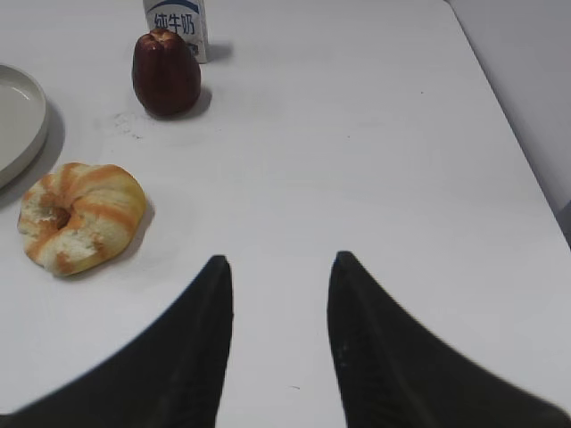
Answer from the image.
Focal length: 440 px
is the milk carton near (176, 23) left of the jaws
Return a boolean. true
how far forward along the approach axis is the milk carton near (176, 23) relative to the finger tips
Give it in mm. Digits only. 415
